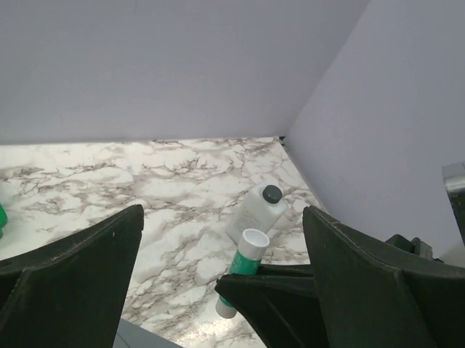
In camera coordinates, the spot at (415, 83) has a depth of 621 millimeters.
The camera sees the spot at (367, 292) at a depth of 80 millimeters.
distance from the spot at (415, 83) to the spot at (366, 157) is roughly 204 millimeters
